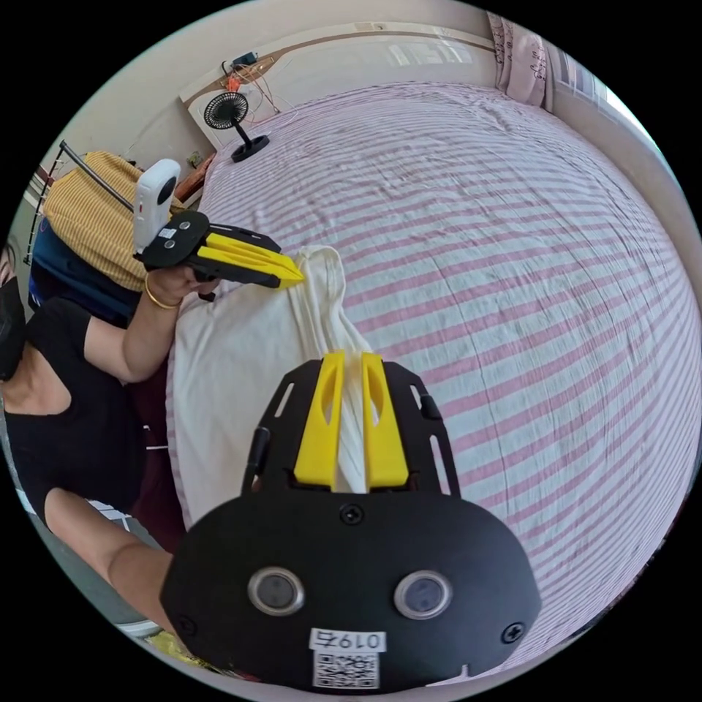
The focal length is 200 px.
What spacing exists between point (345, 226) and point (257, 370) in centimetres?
30.3

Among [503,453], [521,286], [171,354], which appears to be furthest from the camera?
[171,354]

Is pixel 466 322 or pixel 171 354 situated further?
pixel 171 354

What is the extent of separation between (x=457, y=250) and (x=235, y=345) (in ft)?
1.306

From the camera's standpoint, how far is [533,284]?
231mm

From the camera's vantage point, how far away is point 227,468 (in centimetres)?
26.9

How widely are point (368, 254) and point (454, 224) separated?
16.7cm

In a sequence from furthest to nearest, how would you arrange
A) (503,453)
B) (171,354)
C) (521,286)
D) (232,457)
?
1. (171,354)
2. (232,457)
3. (521,286)
4. (503,453)

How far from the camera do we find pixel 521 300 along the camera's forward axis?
0.231m

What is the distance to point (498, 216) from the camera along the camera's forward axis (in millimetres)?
276

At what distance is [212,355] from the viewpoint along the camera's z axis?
12.92 inches

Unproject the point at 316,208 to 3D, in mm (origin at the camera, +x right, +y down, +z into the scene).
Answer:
(-83, -323, 381)

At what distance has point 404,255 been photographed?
295mm

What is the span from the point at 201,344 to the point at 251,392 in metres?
0.174

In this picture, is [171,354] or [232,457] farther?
[171,354]

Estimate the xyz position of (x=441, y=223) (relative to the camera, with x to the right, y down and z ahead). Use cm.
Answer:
(15.5, -23.4, 30.1)

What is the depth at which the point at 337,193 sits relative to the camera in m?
0.380

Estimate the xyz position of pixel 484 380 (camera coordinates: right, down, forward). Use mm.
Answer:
(162, 31, 223)

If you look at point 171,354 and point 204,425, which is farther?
point 171,354

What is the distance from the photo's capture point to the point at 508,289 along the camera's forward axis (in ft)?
0.785

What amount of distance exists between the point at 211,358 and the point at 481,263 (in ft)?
1.594

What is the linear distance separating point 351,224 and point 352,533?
423 millimetres

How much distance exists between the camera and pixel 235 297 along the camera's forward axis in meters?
0.350
